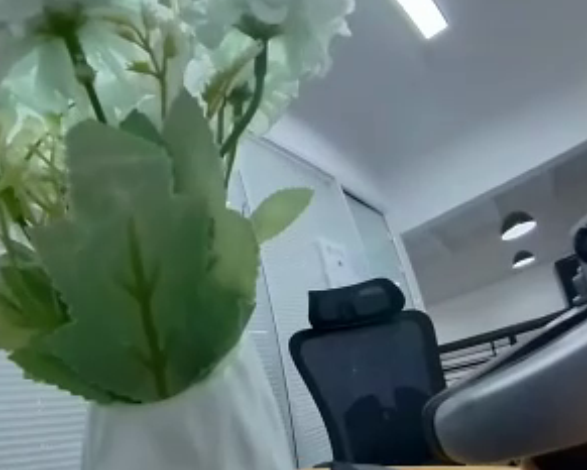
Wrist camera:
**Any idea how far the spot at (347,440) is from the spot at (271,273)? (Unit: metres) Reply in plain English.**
A string stretched from the spot at (347,440) to the spot at (271,273) would measure 0.776 metres.

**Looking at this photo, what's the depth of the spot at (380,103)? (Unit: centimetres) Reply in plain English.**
The z-distance from the camera to the spot at (380,103) is 347.0 centimetres.

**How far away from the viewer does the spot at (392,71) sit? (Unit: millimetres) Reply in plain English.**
In camera coordinates, the spot at (392,71) has a depth of 3151 millimetres.

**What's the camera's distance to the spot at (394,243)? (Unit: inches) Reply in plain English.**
The camera is separated from the spot at (394,243) by 120.6 inches.

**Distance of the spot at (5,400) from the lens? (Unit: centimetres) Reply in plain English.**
Looking through the camera, the spot at (5,400) is about 41.4 centimetres away.

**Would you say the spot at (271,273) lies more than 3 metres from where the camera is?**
no

